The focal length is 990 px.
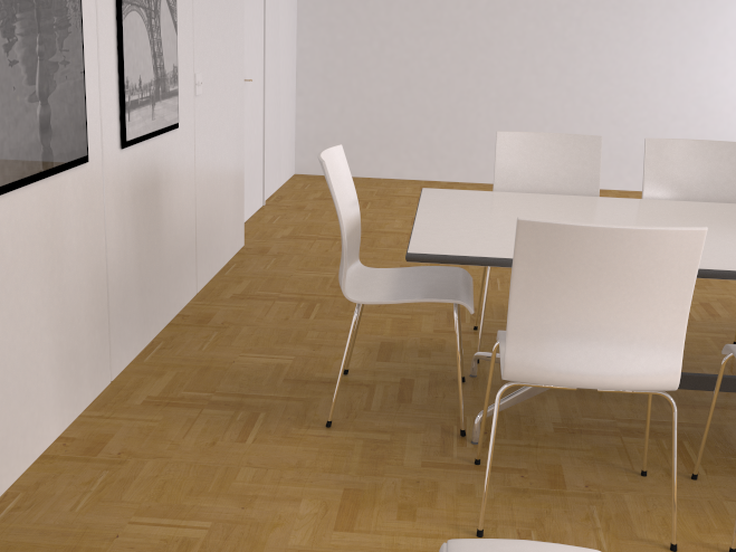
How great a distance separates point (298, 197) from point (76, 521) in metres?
5.29

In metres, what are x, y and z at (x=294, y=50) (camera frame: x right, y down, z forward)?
(-0.64, -1.96, 8.68)

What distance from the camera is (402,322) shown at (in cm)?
474

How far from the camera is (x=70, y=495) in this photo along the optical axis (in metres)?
2.94

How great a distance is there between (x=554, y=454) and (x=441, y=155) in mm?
5808

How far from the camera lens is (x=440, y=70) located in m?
8.72

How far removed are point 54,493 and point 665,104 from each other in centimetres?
700

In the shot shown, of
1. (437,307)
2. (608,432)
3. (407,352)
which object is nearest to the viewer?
(608,432)

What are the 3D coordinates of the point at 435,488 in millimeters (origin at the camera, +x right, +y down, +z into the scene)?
(208, 661, 3055)

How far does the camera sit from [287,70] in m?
8.39

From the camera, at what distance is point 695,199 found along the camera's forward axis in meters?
4.41

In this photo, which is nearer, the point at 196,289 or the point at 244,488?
the point at 244,488

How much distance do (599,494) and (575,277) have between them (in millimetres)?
863

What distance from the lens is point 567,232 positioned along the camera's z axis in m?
2.47

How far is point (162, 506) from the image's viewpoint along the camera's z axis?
2.89m

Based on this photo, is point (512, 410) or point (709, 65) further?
point (709, 65)

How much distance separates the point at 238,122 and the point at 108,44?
2.22 metres

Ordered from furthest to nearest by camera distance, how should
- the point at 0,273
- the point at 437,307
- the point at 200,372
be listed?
1. the point at 437,307
2. the point at 200,372
3. the point at 0,273

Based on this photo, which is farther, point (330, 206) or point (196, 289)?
point (330, 206)

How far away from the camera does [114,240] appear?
380 centimetres

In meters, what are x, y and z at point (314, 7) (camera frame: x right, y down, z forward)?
(-0.46, -2.33, 8.68)

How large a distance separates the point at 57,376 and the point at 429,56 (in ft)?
19.8

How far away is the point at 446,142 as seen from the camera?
8.86 m
